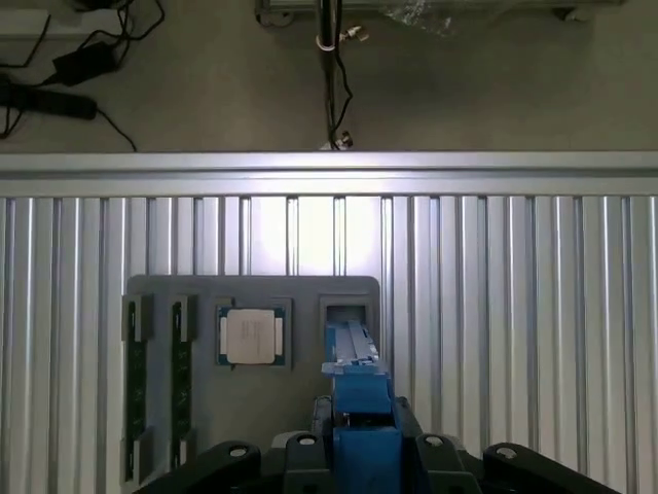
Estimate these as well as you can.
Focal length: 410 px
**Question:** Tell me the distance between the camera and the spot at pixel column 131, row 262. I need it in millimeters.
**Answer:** Looks like 336 mm.

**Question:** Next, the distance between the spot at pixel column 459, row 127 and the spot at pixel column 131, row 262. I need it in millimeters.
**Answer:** I'd say 1056 mm.

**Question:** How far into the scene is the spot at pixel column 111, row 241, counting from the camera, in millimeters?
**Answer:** Close to 337 mm.

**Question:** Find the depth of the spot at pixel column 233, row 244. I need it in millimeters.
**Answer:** The spot at pixel column 233, row 244 sits about 336 mm away.

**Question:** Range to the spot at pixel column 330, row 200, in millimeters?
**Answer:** About 338 mm from the camera.

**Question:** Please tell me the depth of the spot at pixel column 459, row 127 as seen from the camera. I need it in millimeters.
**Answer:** 1164 mm.

